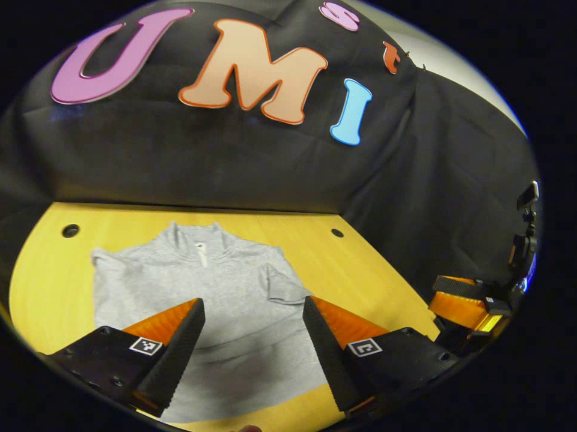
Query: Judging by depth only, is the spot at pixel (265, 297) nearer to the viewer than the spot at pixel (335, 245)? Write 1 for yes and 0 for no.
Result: 1
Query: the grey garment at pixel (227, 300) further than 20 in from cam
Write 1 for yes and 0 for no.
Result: 0
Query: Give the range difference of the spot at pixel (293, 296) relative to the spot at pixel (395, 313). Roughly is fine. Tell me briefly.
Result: Estimated -3 in.
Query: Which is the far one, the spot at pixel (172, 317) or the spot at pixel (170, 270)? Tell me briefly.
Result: the spot at pixel (170, 270)
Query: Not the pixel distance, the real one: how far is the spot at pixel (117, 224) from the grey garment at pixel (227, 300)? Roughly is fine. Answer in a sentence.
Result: I get 13 in.
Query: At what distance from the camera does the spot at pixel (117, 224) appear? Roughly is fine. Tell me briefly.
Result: Roughly 12 in from the viewpoint.
